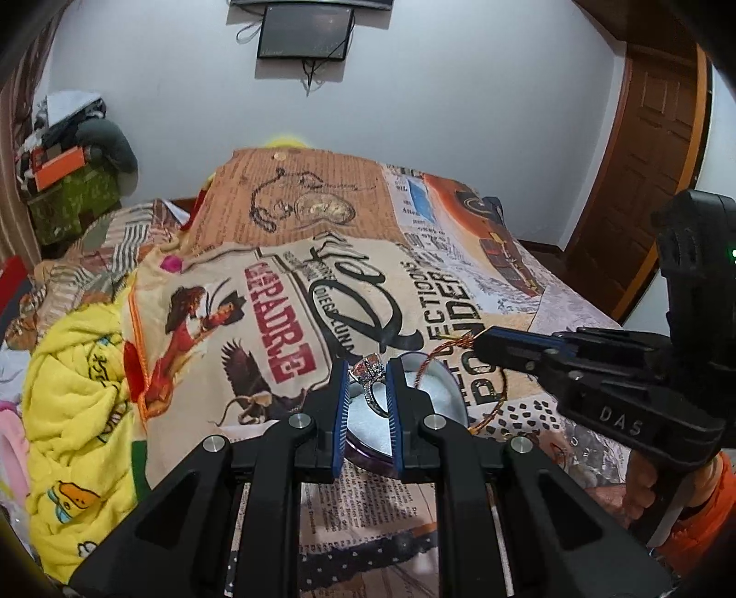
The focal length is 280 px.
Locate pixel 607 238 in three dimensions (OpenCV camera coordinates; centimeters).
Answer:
(170.3, -41.7, 144.8)

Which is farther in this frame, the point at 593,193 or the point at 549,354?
the point at 593,193

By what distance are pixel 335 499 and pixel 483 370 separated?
0.190 meters

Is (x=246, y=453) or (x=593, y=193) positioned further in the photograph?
(x=593, y=193)

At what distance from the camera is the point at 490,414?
230 mm

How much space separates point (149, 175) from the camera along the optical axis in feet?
3.563

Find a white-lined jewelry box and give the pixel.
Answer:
[432, 391]

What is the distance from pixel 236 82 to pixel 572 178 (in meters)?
2.243

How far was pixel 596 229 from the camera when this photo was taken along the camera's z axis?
60.88 inches

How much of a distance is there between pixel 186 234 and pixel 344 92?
3.622 feet

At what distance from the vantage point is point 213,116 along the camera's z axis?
3.322 feet

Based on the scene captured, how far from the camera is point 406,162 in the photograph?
1394 millimetres

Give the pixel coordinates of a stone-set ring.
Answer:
(370,373)

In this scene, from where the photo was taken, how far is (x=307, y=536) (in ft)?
0.428

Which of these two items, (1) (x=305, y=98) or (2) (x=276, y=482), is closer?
(2) (x=276, y=482)

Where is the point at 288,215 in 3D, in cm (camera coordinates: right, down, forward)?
(-16.1, -16.1, 52.8)

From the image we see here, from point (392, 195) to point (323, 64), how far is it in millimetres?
927

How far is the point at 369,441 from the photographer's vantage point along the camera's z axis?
17.0cm

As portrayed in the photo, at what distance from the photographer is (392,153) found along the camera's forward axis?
1.348 metres
